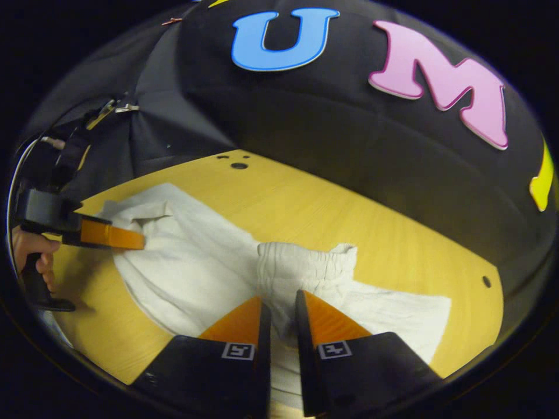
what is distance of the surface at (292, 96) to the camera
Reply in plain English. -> The surface at (292, 96) is at a depth of 0.430 metres.
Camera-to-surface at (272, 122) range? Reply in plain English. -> Looking through the camera, the surface at (272, 122) is about 0.523 metres away.
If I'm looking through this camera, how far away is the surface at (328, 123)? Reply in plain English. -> Looking through the camera, the surface at (328, 123) is about 0.438 metres away.
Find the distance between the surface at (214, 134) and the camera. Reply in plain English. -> From the lens, the surface at (214, 134) is about 0.674 metres away.
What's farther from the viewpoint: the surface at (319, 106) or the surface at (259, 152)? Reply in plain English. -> Depth comparison of the surface at (319, 106) and the surface at (259, 152): the farther is the surface at (259, 152).
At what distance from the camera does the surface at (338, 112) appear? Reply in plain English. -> The surface at (338, 112) appears at a camera distance of 0.400 metres.
